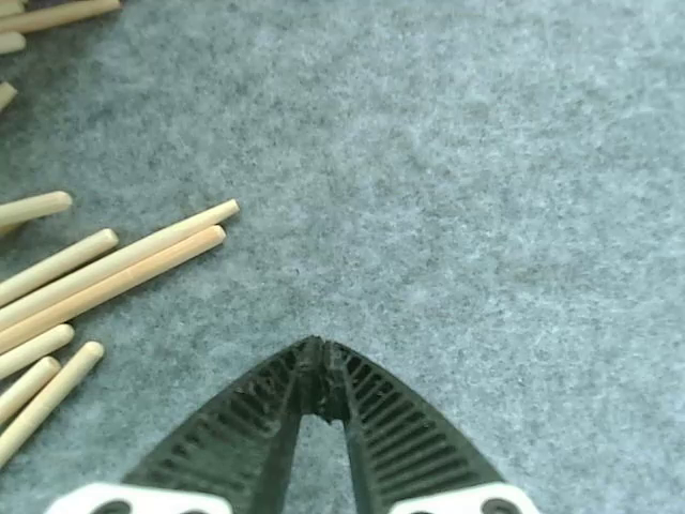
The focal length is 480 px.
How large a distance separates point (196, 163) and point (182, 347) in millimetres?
55

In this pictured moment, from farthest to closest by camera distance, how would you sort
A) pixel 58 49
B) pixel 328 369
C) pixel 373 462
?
pixel 58 49, pixel 328 369, pixel 373 462

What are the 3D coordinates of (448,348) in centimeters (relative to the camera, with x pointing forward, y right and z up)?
(13.8, 2.7, -2.6)

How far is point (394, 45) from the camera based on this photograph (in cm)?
15.4

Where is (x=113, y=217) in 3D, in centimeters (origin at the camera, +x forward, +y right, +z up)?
(14.5, -7.2, 1.2)

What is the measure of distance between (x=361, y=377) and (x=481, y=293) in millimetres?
51

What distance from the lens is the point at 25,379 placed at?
5.13 inches

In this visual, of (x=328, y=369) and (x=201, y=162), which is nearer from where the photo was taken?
(x=328, y=369)

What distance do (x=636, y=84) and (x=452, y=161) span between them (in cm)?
6.3

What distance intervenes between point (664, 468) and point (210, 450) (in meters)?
0.123

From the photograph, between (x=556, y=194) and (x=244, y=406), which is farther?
(x=556, y=194)

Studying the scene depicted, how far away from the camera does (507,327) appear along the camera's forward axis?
13.8 cm

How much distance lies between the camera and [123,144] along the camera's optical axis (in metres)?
0.149

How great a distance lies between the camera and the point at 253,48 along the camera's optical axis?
154 millimetres

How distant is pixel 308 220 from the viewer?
0.144 metres

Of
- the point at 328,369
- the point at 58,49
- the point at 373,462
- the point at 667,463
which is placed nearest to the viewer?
the point at 373,462

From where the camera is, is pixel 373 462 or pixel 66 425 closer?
pixel 373 462

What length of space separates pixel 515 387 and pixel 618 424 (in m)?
0.029

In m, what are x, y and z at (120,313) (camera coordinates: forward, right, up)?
(0.140, -0.068, -0.016)

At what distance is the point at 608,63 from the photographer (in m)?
0.152

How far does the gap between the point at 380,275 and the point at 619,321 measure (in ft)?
0.227

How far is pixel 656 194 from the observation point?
145 mm

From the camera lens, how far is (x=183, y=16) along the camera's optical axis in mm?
157
